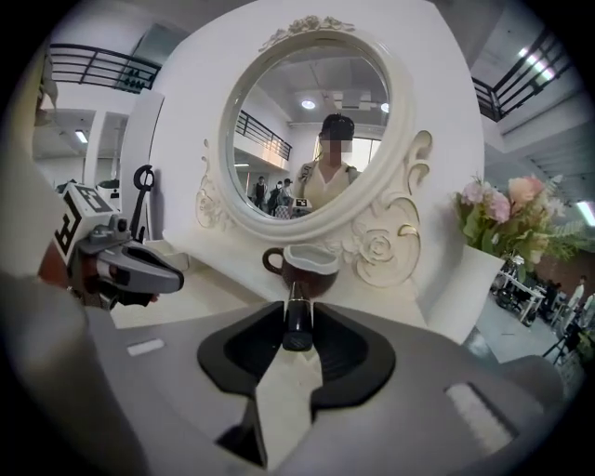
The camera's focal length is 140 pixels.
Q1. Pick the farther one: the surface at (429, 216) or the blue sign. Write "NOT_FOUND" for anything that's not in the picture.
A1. NOT_FOUND

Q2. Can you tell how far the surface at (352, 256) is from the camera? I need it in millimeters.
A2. 264 millimeters

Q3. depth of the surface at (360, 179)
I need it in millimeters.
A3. 226 millimeters

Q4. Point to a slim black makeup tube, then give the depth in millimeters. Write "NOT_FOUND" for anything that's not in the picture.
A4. (298, 323), 71 millimeters

